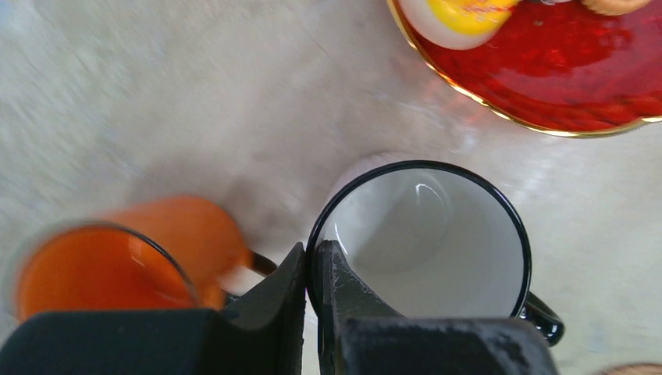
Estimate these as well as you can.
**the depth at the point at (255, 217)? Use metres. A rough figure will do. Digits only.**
0.23

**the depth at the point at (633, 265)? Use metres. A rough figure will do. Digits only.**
0.22

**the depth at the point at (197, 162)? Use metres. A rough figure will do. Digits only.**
0.23

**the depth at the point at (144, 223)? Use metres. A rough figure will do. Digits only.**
0.16

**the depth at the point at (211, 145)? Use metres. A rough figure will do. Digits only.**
0.22

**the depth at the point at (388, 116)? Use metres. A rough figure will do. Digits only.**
0.22

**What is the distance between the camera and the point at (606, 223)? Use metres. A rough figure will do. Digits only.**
0.22

